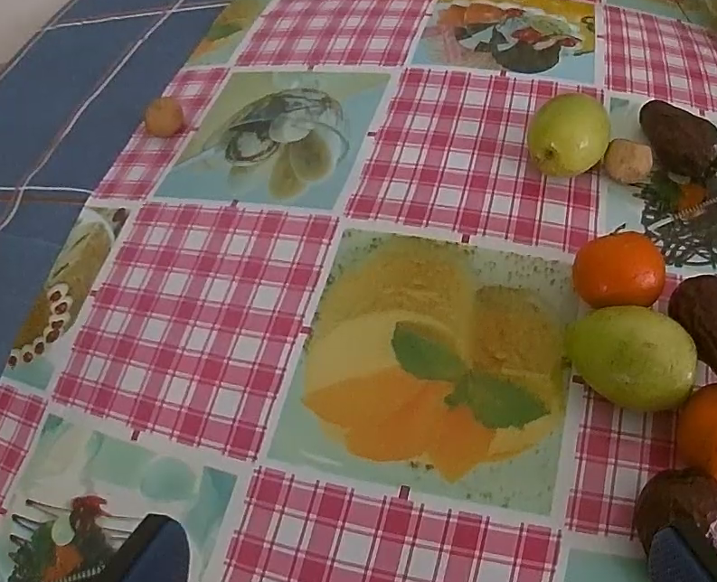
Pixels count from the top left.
I need the depth offset of the spot at pixel x=451, y=72 relative to the spot at pixel x=458, y=579, please. Report lengths in mm. Roughly is fine. Number only.
Answer:
147
Out of the spot at pixel x=571, y=351 and the spot at pixel x=250, y=290, which one is the farther away?
Answer:
spot at pixel x=250, y=290
How much distance separates the camera from the spot at pixel x=596, y=145, in mm? Roughly is fine. Number only.
Answer:
248
Measure how far the spot at pixel x=571, y=351 and the spot at pixel x=473, y=400 are from each other. Report lengths in mm. Roughly is fine. Number only.
Answer:
45
